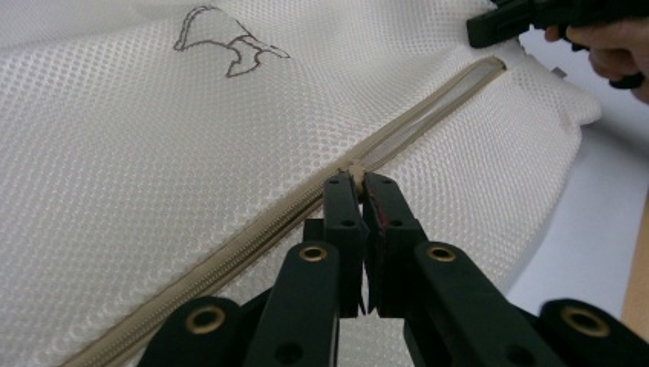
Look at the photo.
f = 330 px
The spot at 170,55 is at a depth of 21.7 centimetres.
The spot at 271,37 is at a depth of 25.1 centimetres.
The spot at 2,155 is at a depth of 16.2 centimetres.
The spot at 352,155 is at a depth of 17.2 centimetres.
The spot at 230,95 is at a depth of 20.2 centimetres.
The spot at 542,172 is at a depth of 23.0 centimetres.
